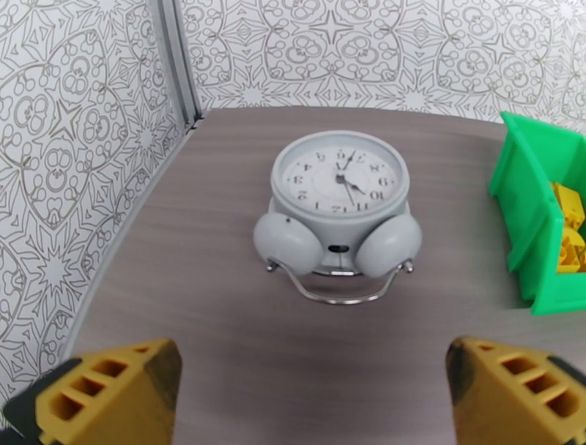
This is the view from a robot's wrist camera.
Comparing point x=332, y=333 and point x=162, y=79, the smaller distance from the camera belongs to point x=332, y=333.
Point x=139, y=121 is at a depth of 0.356 m.
Comparing how far point x=220, y=414 and point x=562, y=188 are from the camera, the nearer is point x=220, y=414.
Looking through the camera, point x=452, y=273 is about 0.211 m away.
The direct distance between point x=332, y=333 and point x=562, y=188 works out to 0.260 m.
